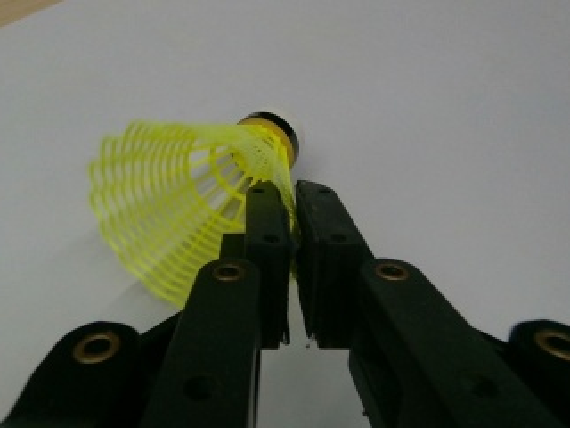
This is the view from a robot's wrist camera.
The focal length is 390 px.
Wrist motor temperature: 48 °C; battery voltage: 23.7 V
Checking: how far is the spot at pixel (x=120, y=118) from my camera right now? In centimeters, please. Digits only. 17.3
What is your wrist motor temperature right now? My wrist motor temperature is 48 °C.
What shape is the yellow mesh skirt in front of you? A flared cone
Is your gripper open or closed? My gripper is nearly closed, with only a narrow gap between its fingertips.
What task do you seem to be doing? Picking up a shuttlecock
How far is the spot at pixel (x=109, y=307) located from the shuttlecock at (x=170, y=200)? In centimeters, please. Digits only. 4.0
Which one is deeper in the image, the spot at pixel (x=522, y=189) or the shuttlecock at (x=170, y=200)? spot at pixel (x=522, y=189)
